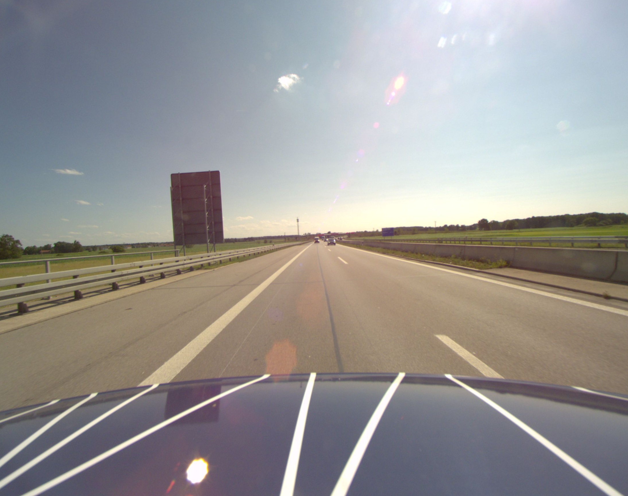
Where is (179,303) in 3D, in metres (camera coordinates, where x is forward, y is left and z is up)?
(7.27, 3.73, -1.53)

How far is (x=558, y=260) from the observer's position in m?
8.56

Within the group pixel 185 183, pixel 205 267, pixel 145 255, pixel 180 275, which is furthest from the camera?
pixel 185 183

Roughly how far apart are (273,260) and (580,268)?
17819 millimetres

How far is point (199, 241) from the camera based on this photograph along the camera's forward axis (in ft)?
67.2

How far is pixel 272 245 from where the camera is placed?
3875 centimetres

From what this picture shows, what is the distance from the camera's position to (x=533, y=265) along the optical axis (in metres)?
9.53

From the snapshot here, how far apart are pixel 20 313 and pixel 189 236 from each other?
50.2 ft

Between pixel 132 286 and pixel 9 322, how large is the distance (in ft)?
14.5

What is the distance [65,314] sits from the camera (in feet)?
20.7

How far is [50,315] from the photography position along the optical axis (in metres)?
6.22

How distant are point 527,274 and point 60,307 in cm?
1447

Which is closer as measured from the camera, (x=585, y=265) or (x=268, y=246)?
(x=585, y=265)

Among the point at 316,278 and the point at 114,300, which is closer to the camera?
the point at 114,300

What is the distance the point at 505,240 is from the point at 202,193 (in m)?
31.4

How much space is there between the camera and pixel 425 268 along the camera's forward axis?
13223 mm

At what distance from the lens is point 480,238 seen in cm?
3389

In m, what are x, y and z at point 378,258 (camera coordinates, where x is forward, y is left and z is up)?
(20.25, -4.96, -0.80)

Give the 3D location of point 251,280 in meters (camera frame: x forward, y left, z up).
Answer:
(11.03, 2.62, -1.35)

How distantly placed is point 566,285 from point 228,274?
12.9 metres

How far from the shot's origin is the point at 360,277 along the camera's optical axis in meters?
10.9

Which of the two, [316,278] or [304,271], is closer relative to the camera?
[316,278]

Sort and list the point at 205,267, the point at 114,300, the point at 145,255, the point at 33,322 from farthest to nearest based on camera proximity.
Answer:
1. the point at 205,267
2. the point at 145,255
3. the point at 114,300
4. the point at 33,322
